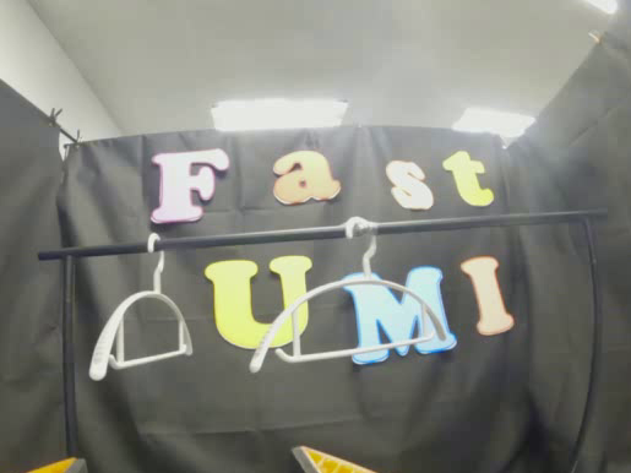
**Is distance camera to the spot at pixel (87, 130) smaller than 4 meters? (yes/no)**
Yes.

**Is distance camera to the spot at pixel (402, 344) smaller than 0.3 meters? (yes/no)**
No.

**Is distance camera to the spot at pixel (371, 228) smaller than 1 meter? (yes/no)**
Yes.

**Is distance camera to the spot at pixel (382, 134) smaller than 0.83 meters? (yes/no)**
No.

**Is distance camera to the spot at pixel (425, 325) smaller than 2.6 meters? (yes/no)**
Yes.

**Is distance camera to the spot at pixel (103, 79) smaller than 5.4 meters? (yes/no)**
Yes.

